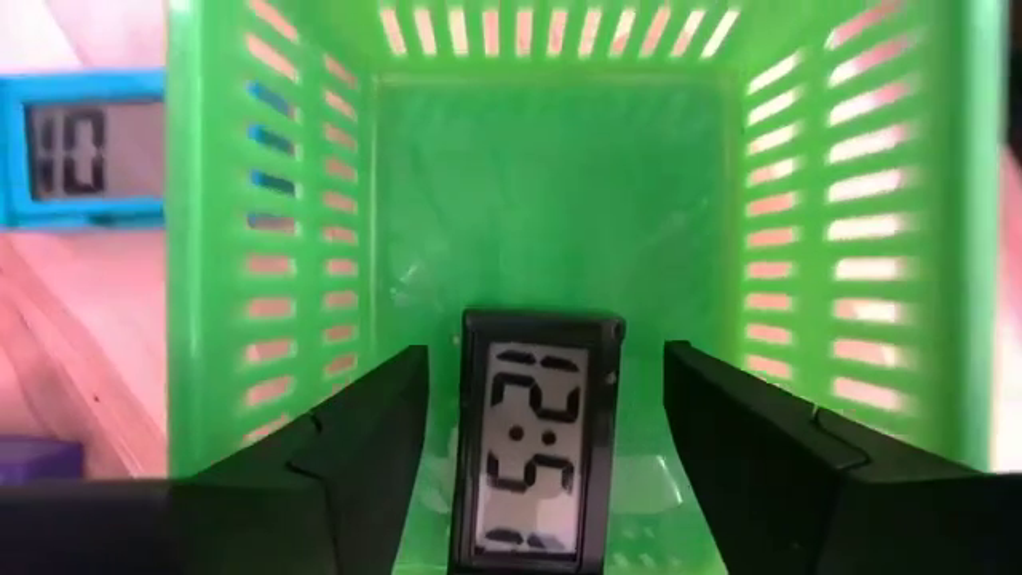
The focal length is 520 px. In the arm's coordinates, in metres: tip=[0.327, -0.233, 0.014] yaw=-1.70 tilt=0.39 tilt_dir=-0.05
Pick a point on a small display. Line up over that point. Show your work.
Small display: pixel (93, 141)
Spot straight below the gripper: (558, 370)
Gap right in the image ≈ -0.104 m
Gap up in the image ≈ 0.050 m
Image right, in the arm's axes = (cos(yaw), sin(yaw)) = (cos(-1.70), sin(-1.70)) = (-0.129, -0.992)
Image up, in the arm's axes = (-sin(yaw), cos(yaw)) = (0.992, -0.129)
Move = gap right · image right + gap up · image up = -0.104 · (-0.129, -0.992) + 0.050 · (0.992, -0.129) = (0.063, 0.097) m
Goal = tip + move = (0.327, -0.233) + (0.063, 0.097) = (0.390, -0.136) m
Length of the move = √(0.063² + 0.097²) = 0.116 m
Lined up before moving (within 0.02 m)? 0.116 ≥ 0.02, so no
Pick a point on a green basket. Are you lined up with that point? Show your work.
Green basket: pixel (697, 166)
Spot straight below the gripper: (558, 370)
Gap right in the image ≈ 0.034 m
Gap up in the image ≈ 0.047 m
Image right, in the arm's axes = (cos(yaw), sin(yaw)) = (cos(-1.70), sin(-1.70)) = (-0.129, -0.992)
Image up, in the arm's axes = (-sin(yaw), cos(yaw)) = (0.992, -0.129)
Move = gap right · image right + gap up · image up = 0.034 · (-0.129, -0.992) + 0.047 · (0.992, -0.129) = (0.042, -0.040) m
Goal = tip + move = (0.327, -0.233) + (0.042, -0.040) = (0.369, -0.273) m
Length of the move = √(0.042² + (-0.040)²) = 0.058 m
Lined up (within 0.02 m)? 0.058 ≥ 0.02, so no
